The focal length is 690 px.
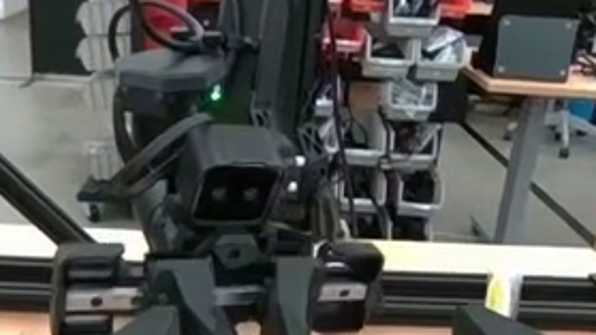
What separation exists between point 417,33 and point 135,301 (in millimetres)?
1867

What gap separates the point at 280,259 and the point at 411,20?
1.820 meters

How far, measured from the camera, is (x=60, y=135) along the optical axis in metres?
3.505

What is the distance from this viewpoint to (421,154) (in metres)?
2.217

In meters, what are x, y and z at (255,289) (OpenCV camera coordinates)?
(-0.023, 0.065, 0.368)

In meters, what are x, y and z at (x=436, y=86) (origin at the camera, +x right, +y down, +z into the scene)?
(0.421, -0.246, 2.189)

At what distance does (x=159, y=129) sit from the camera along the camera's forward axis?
1.302 ft

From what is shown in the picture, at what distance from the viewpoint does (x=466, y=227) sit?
295.9 centimetres

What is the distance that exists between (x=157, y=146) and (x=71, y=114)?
144.80 inches

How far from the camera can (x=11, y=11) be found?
5253 mm

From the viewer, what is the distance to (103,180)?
2.892m

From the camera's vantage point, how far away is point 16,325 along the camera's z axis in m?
0.578

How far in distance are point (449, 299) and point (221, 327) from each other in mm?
386

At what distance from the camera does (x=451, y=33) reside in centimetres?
215.6

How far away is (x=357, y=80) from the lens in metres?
2.263

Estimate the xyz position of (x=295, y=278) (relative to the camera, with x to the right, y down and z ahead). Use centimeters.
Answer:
(-0.2, 5.7, 35.3)

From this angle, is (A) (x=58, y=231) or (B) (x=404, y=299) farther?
(B) (x=404, y=299)

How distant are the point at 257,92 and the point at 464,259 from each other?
0.390m

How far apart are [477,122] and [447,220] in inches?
57.82
